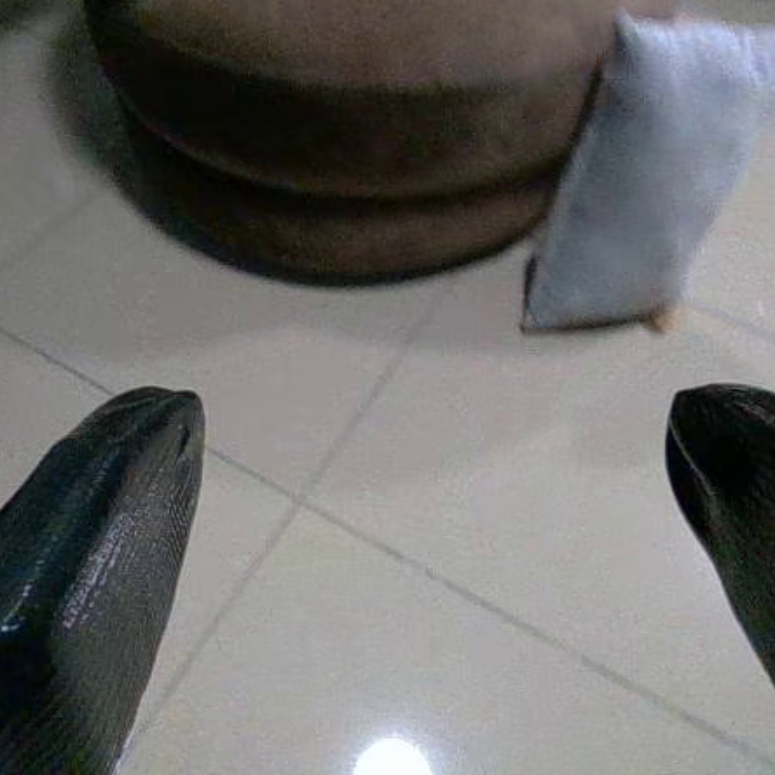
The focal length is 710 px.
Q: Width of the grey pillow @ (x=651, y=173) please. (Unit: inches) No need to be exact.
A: 8 inches
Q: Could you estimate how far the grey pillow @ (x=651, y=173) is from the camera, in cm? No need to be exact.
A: 84 centimeters
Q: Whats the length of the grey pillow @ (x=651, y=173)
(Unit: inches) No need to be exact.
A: 15 inches
